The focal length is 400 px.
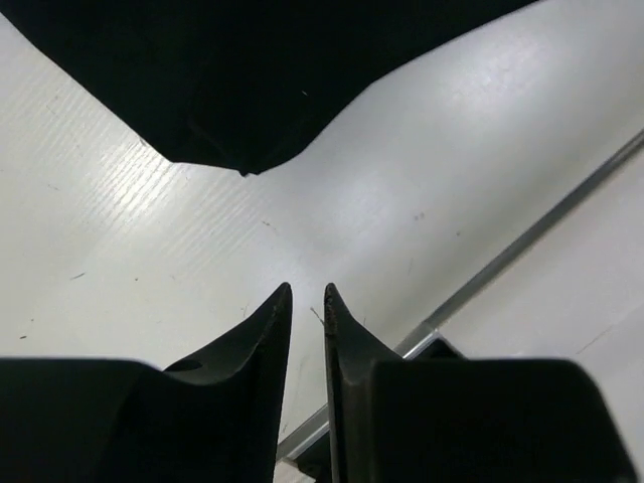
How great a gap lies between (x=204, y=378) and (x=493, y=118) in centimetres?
30.0

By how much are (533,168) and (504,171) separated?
26 mm

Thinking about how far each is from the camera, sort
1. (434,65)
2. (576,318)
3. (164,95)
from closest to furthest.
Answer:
(164,95)
(434,65)
(576,318)

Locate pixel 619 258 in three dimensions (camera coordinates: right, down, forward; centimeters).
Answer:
(27.7, 1.2, 36.4)

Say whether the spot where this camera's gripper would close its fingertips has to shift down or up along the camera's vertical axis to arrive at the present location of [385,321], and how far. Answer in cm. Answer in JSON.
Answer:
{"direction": "down", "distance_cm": 5.2}

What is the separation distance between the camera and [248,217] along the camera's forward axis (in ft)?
0.976

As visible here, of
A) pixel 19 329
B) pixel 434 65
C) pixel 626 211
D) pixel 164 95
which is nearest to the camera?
pixel 164 95

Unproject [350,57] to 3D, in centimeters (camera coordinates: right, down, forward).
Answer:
(1.9, -12.4, 26.0)

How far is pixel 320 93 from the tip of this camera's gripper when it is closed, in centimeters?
16.7

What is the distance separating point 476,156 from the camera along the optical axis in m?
0.307

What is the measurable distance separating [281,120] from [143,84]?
0.090 metres

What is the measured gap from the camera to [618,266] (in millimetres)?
367

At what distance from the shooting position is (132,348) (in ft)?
1.069

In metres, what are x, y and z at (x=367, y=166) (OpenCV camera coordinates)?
(0.034, -0.059, 0.297)

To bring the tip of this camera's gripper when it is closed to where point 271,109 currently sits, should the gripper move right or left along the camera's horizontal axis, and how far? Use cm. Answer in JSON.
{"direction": "left", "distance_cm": 2.8}

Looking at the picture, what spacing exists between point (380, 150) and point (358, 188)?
0.107 feet

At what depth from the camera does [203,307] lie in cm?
32.1

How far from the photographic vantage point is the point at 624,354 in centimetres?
41.9

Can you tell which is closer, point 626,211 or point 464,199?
point 464,199

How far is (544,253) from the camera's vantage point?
0.347 m

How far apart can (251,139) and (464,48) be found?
0.162 m

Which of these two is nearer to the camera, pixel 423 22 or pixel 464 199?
pixel 423 22

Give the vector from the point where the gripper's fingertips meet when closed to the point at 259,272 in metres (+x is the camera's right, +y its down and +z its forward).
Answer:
(-0.044, 0.005, 0.167)

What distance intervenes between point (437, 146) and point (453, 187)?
0.122ft

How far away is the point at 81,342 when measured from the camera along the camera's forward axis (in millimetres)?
316

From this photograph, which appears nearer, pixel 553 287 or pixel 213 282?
pixel 213 282

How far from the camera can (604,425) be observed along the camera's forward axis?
0.101 feet
